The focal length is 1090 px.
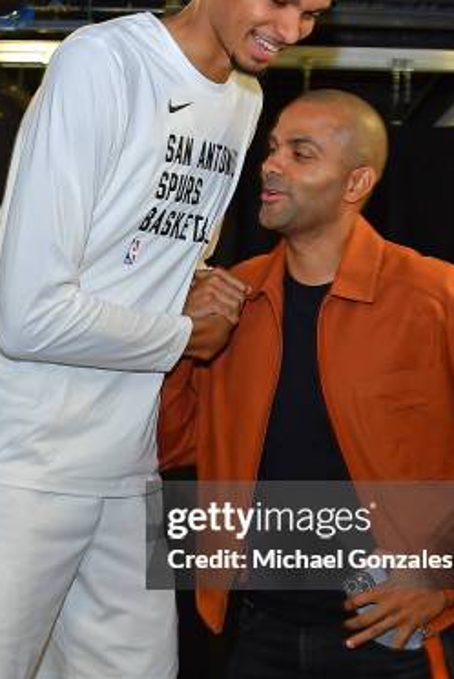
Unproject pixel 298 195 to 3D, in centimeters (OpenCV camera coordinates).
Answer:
(13, -26, 193)

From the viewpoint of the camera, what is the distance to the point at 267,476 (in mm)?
1851

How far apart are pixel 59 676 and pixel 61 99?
941 millimetres

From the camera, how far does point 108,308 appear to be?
1546mm

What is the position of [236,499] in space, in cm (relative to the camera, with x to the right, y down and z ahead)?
(2, 27, 186)

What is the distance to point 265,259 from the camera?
207 centimetres

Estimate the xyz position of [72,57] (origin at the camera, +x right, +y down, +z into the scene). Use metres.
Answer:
(-0.22, -0.40, 1.55)

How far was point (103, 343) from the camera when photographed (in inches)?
60.9

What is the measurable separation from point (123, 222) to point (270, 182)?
0.43m

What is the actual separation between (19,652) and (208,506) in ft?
1.37

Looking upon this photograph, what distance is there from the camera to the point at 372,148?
2.05m

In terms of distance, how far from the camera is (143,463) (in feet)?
5.74

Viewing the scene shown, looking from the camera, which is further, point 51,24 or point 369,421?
point 51,24

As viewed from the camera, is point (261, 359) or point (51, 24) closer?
point (261, 359)

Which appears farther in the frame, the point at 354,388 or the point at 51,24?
the point at 51,24

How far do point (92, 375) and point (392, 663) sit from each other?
2.14 ft

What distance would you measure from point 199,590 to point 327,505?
0.31 meters

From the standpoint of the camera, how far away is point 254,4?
164 cm

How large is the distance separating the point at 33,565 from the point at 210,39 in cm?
85

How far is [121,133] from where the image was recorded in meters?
1.59

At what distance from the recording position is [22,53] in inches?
120
